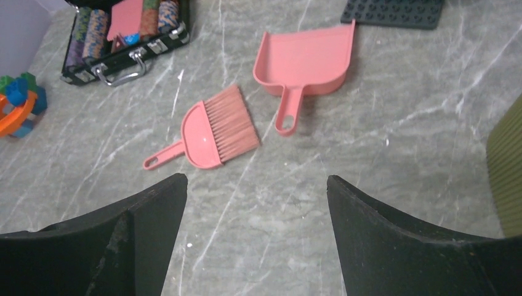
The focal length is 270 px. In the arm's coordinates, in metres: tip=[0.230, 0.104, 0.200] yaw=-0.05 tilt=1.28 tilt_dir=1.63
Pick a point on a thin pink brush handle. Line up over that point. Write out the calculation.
Thin pink brush handle: at (175, 150)
Where the gripper would land: (318, 221)
Error right in the image ≈ -0.218 m
Error up in the image ≈ 0.118 m
Image right, in the arm's axes = (cos(yaw), sin(yaw)) = (cos(-0.05), sin(-0.05)) = (0.999, -0.050)
Image up, in the arm's axes = (-sin(yaw), cos(yaw)) = (0.050, 0.999)
Move = error right × image right + error up × image up = -0.218 × (0.999, -0.050) + 0.118 × (0.050, 0.999) = (-0.212, 0.129) m
Target = tip + move = (0.230, 0.104) + (-0.212, 0.129) = (0.018, 0.233) m
Length of the move = √((-0.212)² + 0.129²) = 0.248 m
Already lined up (within 0.02 m)? 0.248 ≥ 0.02, so no
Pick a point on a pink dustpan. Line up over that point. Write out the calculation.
Pink dustpan: at (303, 58)
Where the gripper would land: (318, 221)
Error right in the image ≈ -0.004 m
Error up in the image ≈ 0.243 m
Image right, in the arm's axes = (cos(yaw), sin(yaw)) = (cos(-0.05), sin(-0.05)) = (0.999, -0.050)
Image up, in the arm's axes = (-sin(yaw), cos(yaw)) = (0.050, 0.999)
Move = error right × image right + error up × image up = -0.004 × (0.999, -0.050) + 0.243 × (0.050, 0.999) = (0.008, 0.243) m
Target = tip + move = (0.230, 0.104) + (0.008, 0.243) = (0.238, 0.347) m
Length of the move = √(0.008² + 0.243²) = 0.243 m
Already lined up (within 0.02 m)? 0.243 ≥ 0.02, so no
